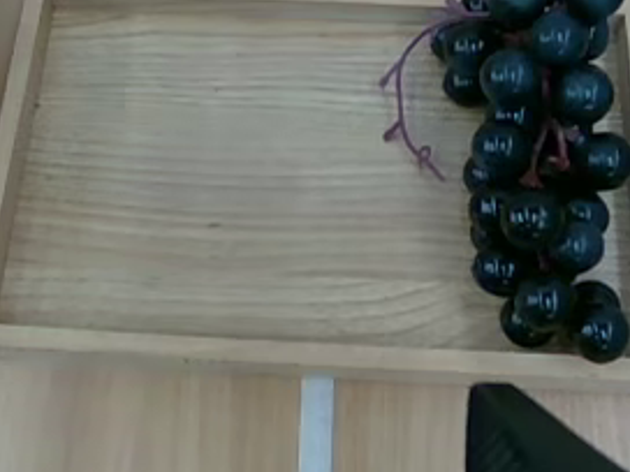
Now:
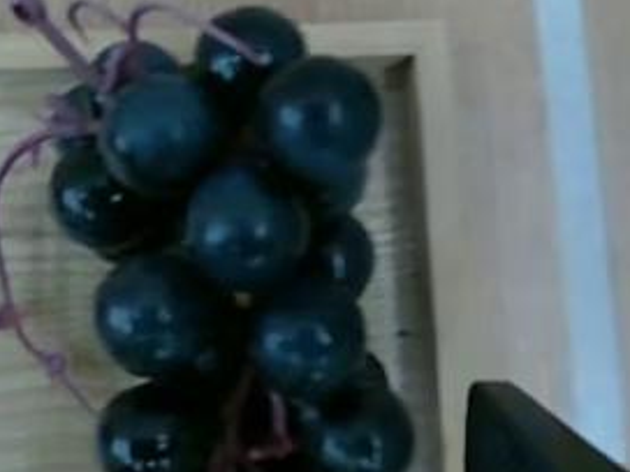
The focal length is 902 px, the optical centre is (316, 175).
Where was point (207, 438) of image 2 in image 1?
[529, 146]
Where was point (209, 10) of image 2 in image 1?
hidden
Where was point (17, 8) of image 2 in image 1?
out of view
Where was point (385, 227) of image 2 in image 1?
hidden
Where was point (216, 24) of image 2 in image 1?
out of view
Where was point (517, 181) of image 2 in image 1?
out of view
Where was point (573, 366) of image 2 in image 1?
out of view
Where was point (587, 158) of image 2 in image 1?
out of view
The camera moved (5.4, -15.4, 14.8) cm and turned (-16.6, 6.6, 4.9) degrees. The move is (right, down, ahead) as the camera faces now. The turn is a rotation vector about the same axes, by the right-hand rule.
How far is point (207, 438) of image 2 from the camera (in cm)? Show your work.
Match in image 1: (529, 146)
Lens distortion: small
With the camera's turn undone = (529, 146) rotated by (16.6, -6.6, -4.9) degrees = (415, -137)
Parallax in y = -137 - 438 = -575 px
Pixels from centre = -137 - 175 = -312 px
Depth = (focal length × move down - pixels from centre × move ahead) / parallax = (902 × (-15.4) - (-312) × 14.8) / (-575) = (-13890.8 - (-4617.6)) / (-575) = -9273.2 / (-575) = 16.1 cm
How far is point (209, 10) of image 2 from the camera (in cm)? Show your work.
Match in image 1: hidden, so can't triangulate
Depth ≈ 22.2 cm
